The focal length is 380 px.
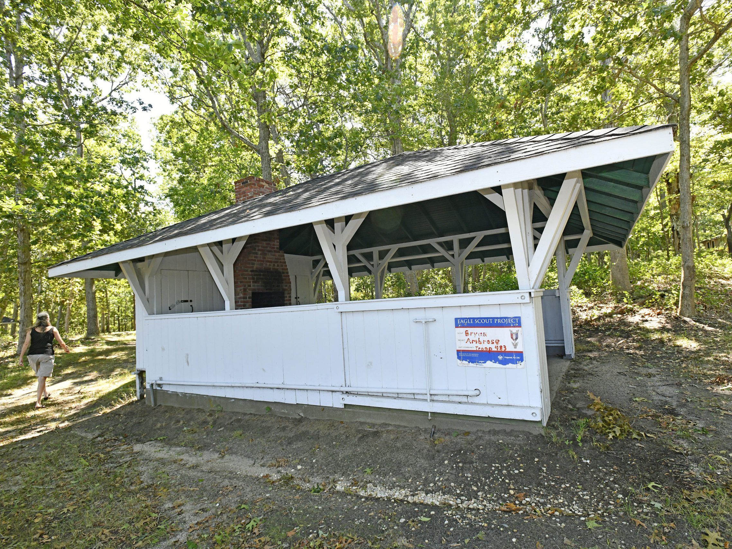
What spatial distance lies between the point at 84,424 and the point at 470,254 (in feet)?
30.7

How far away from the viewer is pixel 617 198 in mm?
5301

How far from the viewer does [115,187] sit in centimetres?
1277

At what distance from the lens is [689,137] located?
31.9 feet

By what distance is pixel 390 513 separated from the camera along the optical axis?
315 centimetres

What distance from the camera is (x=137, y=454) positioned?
5.12 m

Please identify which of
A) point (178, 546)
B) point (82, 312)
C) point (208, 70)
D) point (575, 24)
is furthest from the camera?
point (82, 312)

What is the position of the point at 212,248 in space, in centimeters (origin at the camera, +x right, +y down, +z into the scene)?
(-251, -42, 636)

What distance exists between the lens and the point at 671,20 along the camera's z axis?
7.85 meters

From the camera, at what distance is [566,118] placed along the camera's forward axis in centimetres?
1157

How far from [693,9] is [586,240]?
6.04 meters

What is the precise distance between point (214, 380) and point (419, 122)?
52.1 feet

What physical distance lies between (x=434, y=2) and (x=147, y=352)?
1892 centimetres

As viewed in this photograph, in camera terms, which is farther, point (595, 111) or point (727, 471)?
point (595, 111)

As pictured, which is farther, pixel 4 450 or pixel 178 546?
pixel 4 450

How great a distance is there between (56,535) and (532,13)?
1322 cm

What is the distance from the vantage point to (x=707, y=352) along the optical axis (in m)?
6.75

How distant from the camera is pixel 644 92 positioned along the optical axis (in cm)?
1096

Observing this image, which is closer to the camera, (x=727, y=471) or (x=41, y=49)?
(x=727, y=471)

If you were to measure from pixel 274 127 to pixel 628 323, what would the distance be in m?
15.3

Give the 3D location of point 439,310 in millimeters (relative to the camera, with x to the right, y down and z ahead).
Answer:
(828, 399, 4248)

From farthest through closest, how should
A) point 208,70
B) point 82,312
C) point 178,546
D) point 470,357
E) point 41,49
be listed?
point 82,312 → point 41,49 → point 208,70 → point 470,357 → point 178,546

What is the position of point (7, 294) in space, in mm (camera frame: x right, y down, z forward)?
(-18133, 1010, 20135)
